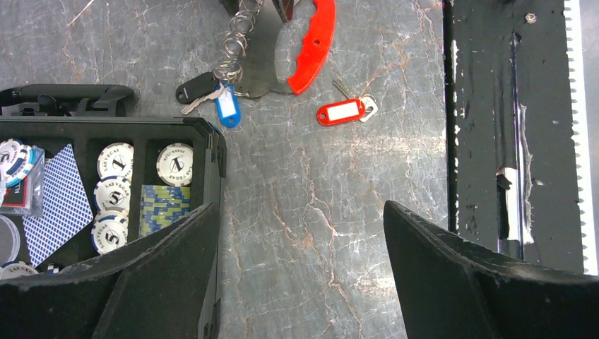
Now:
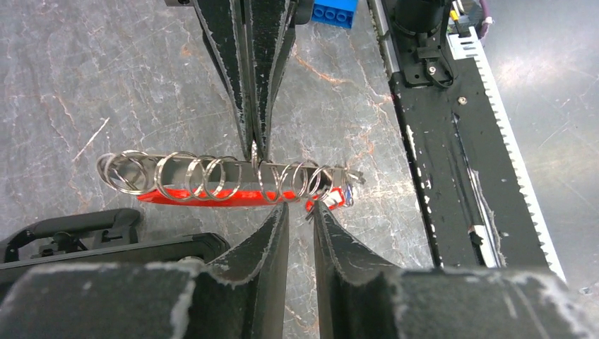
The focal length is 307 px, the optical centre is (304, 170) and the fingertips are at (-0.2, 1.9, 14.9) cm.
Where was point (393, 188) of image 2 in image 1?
[420, 111]
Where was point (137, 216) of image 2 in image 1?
[130, 93]
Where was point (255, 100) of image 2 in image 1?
out of view
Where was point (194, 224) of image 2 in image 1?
[192, 114]
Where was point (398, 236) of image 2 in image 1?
[414, 164]
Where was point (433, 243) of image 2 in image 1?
[452, 178]
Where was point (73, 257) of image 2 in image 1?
[54, 121]
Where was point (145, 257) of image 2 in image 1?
[129, 133]
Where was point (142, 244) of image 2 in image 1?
[128, 119]
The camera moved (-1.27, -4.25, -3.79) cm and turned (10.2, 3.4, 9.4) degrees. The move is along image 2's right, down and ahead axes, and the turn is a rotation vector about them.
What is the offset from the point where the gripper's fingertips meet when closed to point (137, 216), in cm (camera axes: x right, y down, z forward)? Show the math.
Match in image 1: (130, 93)
Lens distortion: small
Corrected for the turn = (130, 93) rotated by (-10.2, -3.4, -9.4) degrees = (103, 178)
Parallax in y = 178 - 216 = -38 px
Pixels from centre = 178 - 170 = 8 px
Depth = (focal length * move down - pixels from centre * move ahead) / parallax = (307 * (-4.25) - 8 * (-3.79)) / (-38) = (-1304.75 - (-30.32)) / (-38) = -1274.43 / (-38) = 33.5 cm
Right of the camera ≈ -18.4 cm
Down from the camera ≈ 5.1 cm
Offset = (right, down, depth) - fingertips = (-18.4, 5.1, 33.5) - (-0.2, 1.9, 14.9) = (-18.2, 3.2, 18.6) cm
Between the fingers? no
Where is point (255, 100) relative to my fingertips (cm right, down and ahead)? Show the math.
Match in image 1: out of view, so can't triangulate
Depth ≈ 13.4 cm
Right of the camera = (x - centre x) * depth / focal length = (255 - 304) * 13.4 / 307 = -2.1 cm
Down from the camera = (y - centre y) * depth / focal length = (100 - 170) * 13.4 / 307 = -3.1 cm
Offset = (right, down, depth) - fingertips = (-2.1, -3.1, 13.4) - (-0.2, 1.9, 14.9) = (-1.9, -5.0, -1.5) cm
Between the fingers? no
